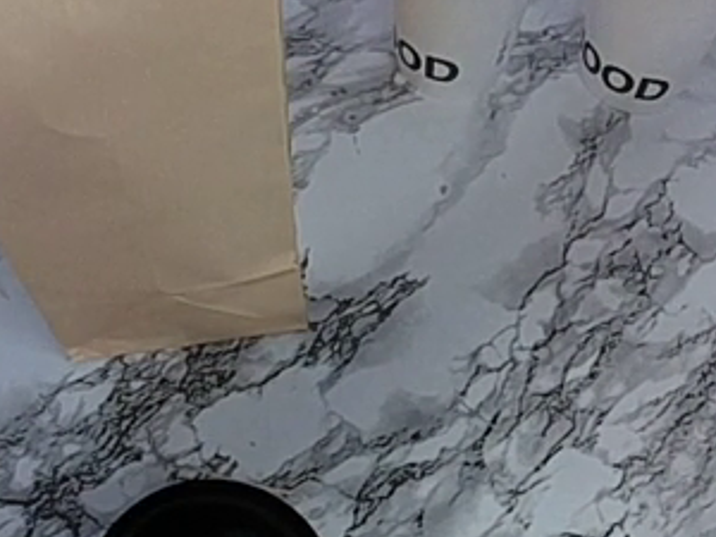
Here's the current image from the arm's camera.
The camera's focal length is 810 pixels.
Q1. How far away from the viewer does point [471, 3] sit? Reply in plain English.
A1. The depth is 0.376 m.

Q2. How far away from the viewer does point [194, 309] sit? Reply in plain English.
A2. The depth is 0.329 m.

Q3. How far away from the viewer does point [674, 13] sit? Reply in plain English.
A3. The depth is 0.365 m.

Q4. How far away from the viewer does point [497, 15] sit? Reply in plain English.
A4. The depth is 0.388 m.

